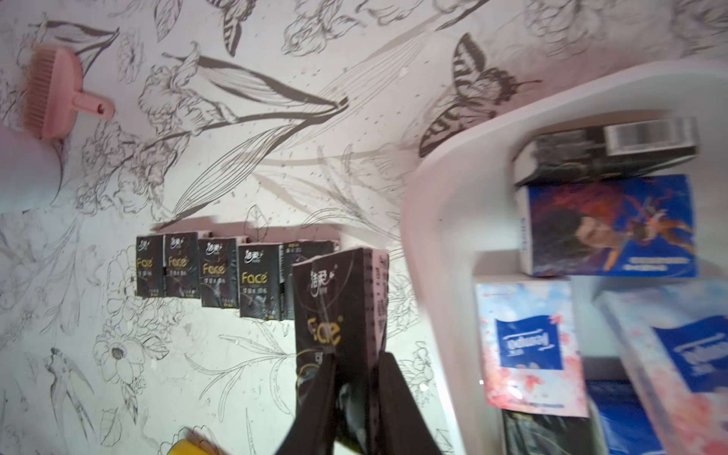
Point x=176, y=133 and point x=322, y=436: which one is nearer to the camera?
point x=322, y=436
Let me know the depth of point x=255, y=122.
10 in
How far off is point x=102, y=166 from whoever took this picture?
13 in
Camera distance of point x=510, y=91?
7 in
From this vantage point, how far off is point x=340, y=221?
9 in
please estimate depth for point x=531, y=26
7 in
